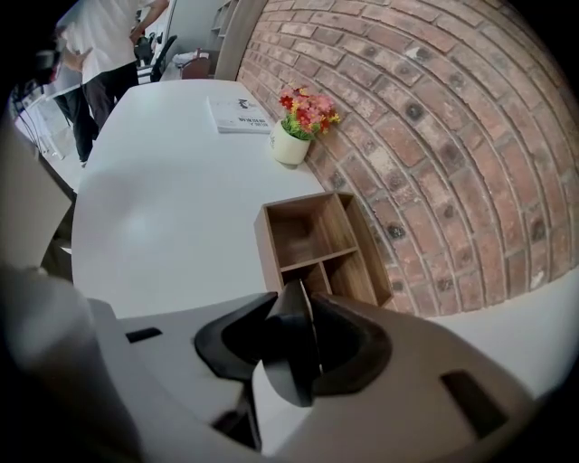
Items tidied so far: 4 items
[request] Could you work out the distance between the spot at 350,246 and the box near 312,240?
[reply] 87 mm
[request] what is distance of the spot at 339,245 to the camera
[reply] 210 mm
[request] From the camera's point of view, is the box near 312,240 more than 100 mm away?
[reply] yes
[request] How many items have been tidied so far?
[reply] 4 items
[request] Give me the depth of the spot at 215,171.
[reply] 262 mm
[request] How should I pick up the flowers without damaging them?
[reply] Grip the pale pot gently around its sides and keep it upright, rather than pulling on the blooms.
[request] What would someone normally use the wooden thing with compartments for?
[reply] It is normally used for storing and sorting small items.
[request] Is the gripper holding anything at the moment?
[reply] Nothing that I can see.
